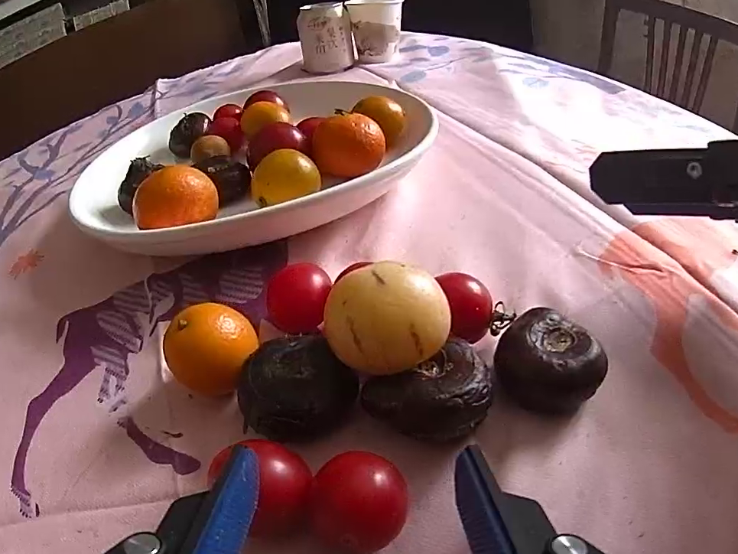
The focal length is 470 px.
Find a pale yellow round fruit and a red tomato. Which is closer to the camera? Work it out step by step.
Pale yellow round fruit: pixel (386, 312), depth ≈ 13.8 cm
Red tomato: pixel (356, 499), depth ≈ 11.8 cm
Comparison: 11.8 < 13.8
Answer: red tomato
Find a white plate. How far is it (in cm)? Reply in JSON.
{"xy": [242, 223], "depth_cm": 20.7}
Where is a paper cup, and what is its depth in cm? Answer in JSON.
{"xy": [373, 15], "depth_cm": 47.4}
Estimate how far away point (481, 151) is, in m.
0.307
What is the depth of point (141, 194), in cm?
22.0
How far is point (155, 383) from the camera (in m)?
0.192
